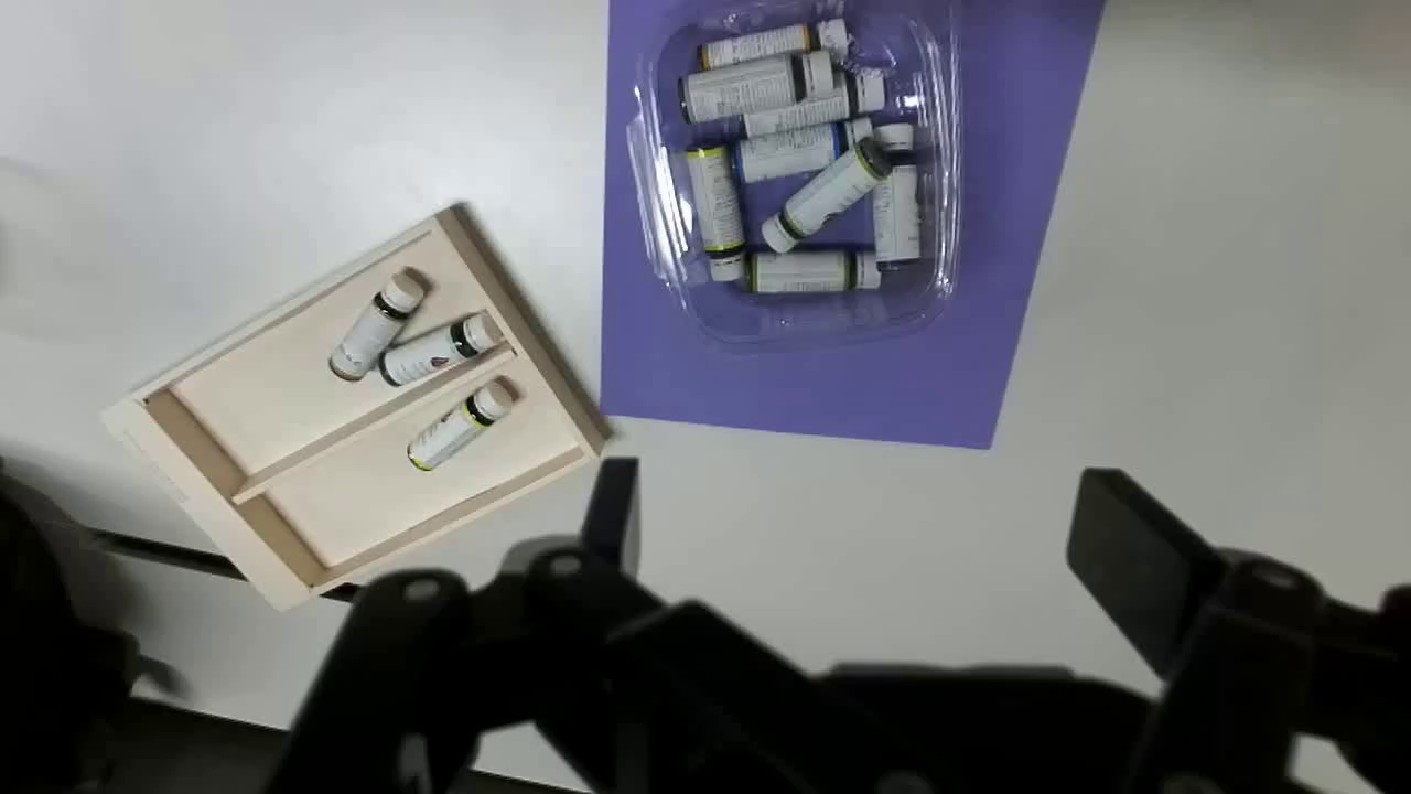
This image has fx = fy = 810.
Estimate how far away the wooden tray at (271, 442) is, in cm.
54.6
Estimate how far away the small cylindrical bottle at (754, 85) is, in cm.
42.1
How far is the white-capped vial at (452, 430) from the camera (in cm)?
56.2
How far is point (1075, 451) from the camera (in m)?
0.535
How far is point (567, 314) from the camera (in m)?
0.518
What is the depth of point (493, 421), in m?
0.532
